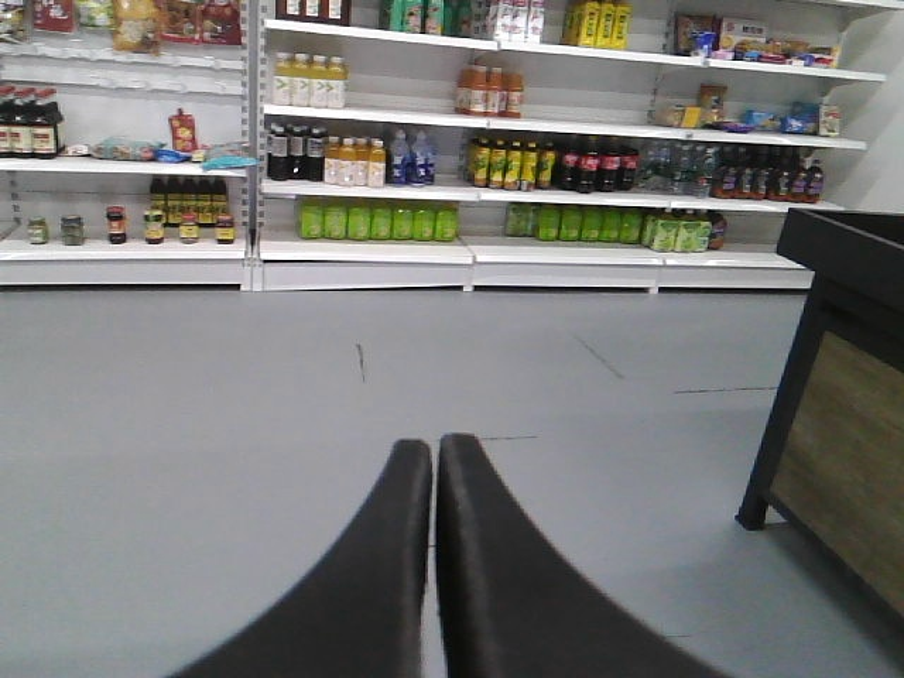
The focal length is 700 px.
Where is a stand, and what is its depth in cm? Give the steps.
Position in the image: (834, 425)
Endpoints: (819, 212), (819, 543)
Size in the image = 543 - 212 = 331 px
Physical size ~ 66.1 cm
Depth = focal length * physical size / size in the image = 700 * 66.1 / 331 = 139.8 cm
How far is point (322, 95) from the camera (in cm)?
261.8
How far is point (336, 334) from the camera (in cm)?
242.8
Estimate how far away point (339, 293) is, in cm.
280.6
